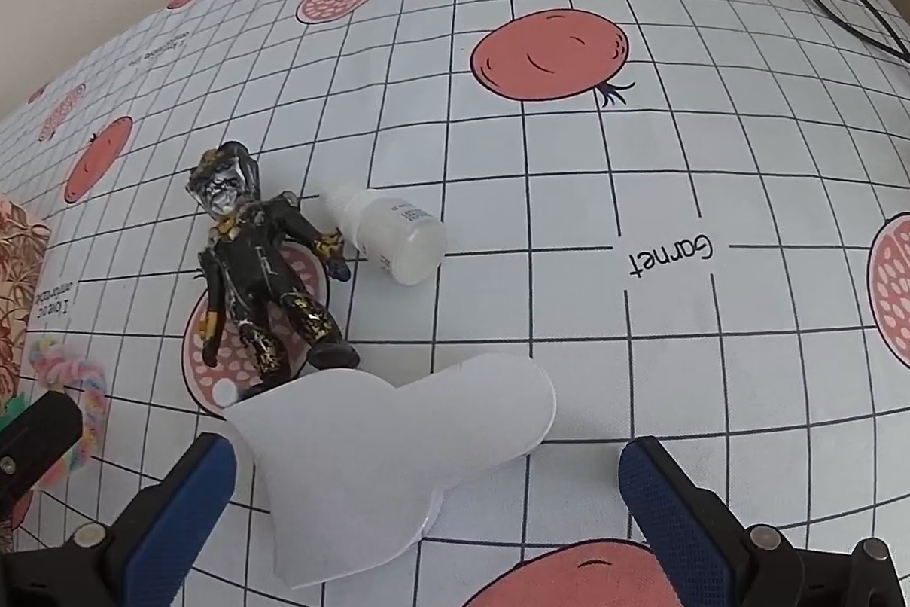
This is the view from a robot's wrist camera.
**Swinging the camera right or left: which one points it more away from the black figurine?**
Right

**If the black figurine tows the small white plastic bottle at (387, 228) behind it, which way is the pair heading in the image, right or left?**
Left

